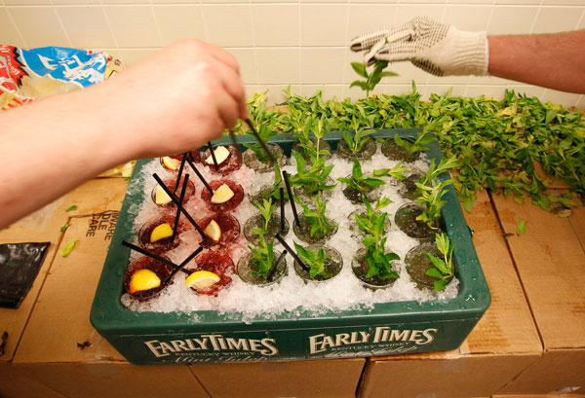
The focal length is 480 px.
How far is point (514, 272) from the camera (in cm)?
84.4
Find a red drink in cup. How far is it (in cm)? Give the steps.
Position in the image: (151, 267)
Edges: (128, 292), (166, 264)
Span in pixels = sqrt((166 - 128)^2 + (292 - 264)^2) = 47 px
Actual span ≈ 7.2 cm
Distance = focal length * actual span / span in pixels = 480 * 7.2 / 47 = 73.5 cm
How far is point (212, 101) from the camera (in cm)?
53.1
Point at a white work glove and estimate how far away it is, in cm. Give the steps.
Position in the image: (427, 48)
Edges: (351, 40), (487, 54)
Span in pixels = sqrt((487 - 351)^2 + (54 - 40)^2) = 137 px
Actual span ≈ 20.9 cm
Distance = focal length * actual span / span in pixels = 480 * 20.9 / 137 = 73.2 cm
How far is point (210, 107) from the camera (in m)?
0.532
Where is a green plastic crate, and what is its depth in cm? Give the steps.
Position in the image: (290, 328)
Edges: (91, 319), (488, 293)
Span in pixels = sqrt((488 - 91)^2 + (319 - 293)^2) = 398 px
Actual span ≈ 57.5 cm
Distance = focal length * actual span / span in pixels = 480 * 57.5 / 398 = 69.3 cm
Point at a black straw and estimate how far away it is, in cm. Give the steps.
Position in the image: (152, 255)
Edges: (122, 241), (189, 272)
Span in pixels = sqrt((189 - 122)^2 + (272 - 241)^2) = 74 px
Actual span ≈ 10.5 cm
Distance = focal length * actual span / span in pixels = 480 * 10.5 / 74 = 68.1 cm
